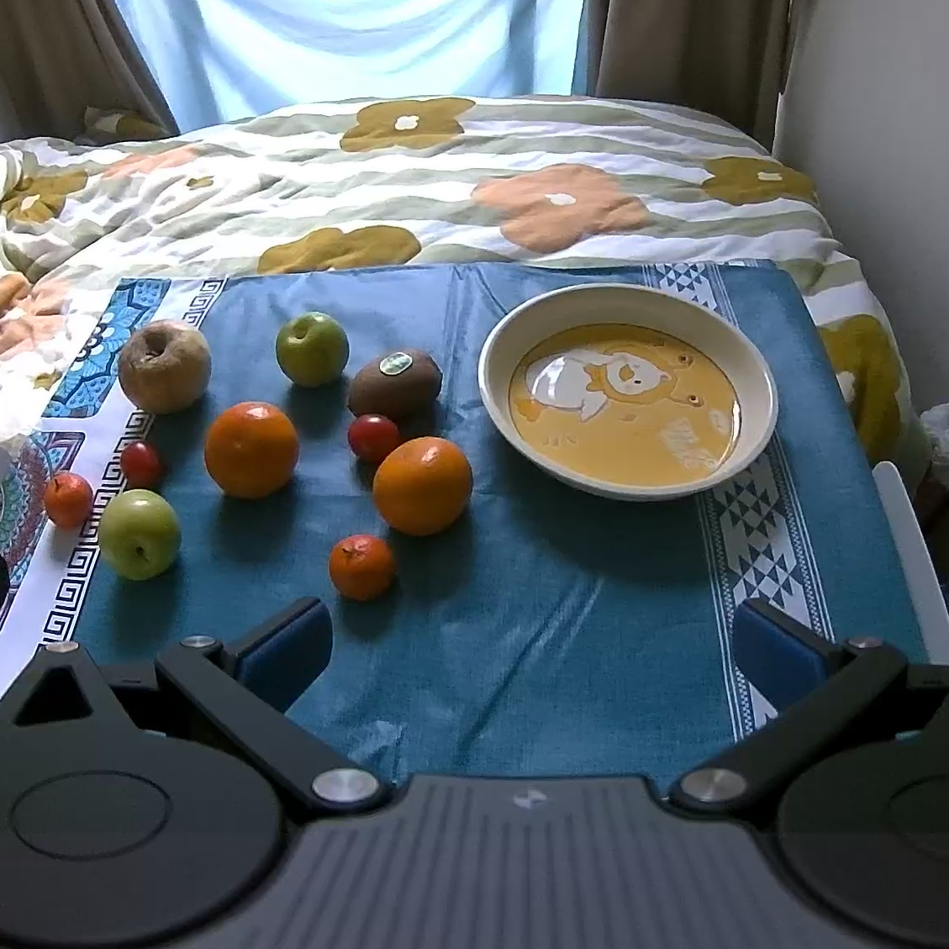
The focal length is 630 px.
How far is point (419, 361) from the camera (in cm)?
41.3
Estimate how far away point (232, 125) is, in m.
1.229
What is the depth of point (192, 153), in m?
1.111
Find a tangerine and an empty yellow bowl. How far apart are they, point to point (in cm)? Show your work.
Tangerine: pixel (361, 566), depth ≈ 32.6 cm
Empty yellow bowl: pixel (629, 393), depth ≈ 43.9 cm
Gap in the image plane ≈ 19.1 cm
Depth gap = 43.9 - 32.6 = 11.3 cm
Total distance = √(gap in the image plane² + depth gap²) = √(19.1² + 11.3²) = 22.2 cm
